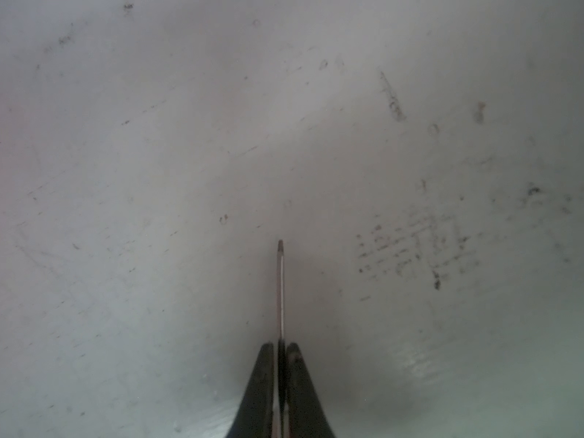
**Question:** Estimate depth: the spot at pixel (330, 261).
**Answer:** 0.101m

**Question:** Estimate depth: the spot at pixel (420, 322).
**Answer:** 0.098m

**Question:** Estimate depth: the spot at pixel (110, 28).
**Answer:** 0.112m

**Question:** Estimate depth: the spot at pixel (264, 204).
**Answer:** 0.103m

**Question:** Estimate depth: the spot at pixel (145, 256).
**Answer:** 0.105m

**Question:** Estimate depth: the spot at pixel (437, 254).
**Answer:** 0.098m

